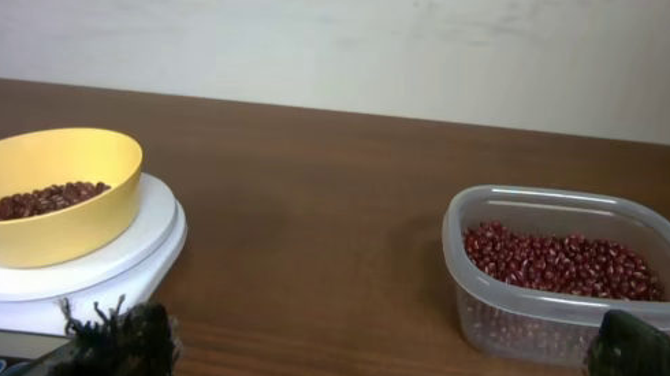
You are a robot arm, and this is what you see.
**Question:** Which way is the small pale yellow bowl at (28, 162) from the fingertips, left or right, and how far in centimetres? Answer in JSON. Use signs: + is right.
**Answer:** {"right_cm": -27.0}

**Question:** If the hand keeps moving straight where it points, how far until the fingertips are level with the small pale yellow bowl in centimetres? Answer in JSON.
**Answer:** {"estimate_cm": 22.6}

